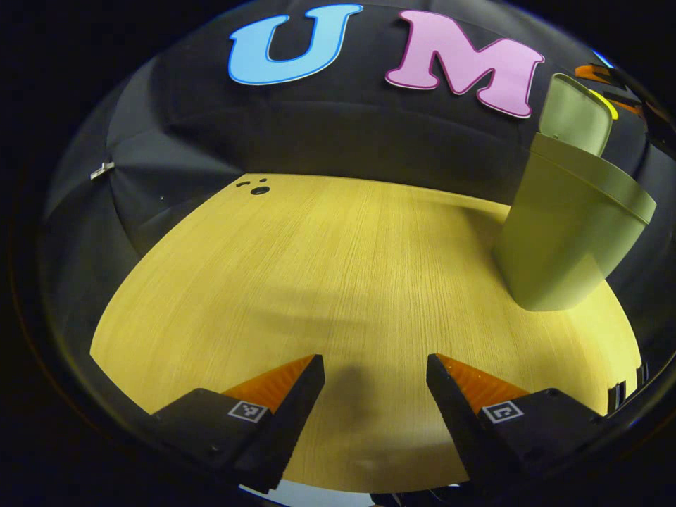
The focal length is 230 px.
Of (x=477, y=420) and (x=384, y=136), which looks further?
(x=384, y=136)

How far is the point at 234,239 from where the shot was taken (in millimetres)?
417

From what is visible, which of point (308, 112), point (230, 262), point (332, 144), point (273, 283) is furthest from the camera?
point (332, 144)

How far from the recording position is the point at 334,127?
47.9 centimetres

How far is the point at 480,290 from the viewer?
310 millimetres

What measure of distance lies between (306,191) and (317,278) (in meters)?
0.331

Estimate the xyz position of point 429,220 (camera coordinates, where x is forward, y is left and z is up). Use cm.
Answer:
(47.1, -20.2, 8.7)

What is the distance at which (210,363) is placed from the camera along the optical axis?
22.2cm

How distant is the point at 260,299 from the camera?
306mm

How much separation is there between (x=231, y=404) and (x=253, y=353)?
0.627 feet

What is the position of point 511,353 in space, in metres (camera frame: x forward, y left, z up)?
(0.215, -0.235, -0.159)

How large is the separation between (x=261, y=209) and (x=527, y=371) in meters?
0.615

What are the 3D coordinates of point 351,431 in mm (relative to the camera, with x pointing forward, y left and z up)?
(164, -4, -208)

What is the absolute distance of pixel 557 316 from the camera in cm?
24.4

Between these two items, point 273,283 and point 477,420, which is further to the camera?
point 273,283

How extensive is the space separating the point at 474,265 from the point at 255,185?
609 mm

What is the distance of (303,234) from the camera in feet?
1.400

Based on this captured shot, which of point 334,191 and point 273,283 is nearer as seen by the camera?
point 273,283

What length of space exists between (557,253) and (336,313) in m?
0.322

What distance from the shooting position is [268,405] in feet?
0.263

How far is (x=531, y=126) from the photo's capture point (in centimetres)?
30.8

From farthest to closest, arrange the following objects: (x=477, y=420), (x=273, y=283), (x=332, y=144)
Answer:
1. (x=332, y=144)
2. (x=273, y=283)
3. (x=477, y=420)

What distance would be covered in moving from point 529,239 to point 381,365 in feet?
1.017
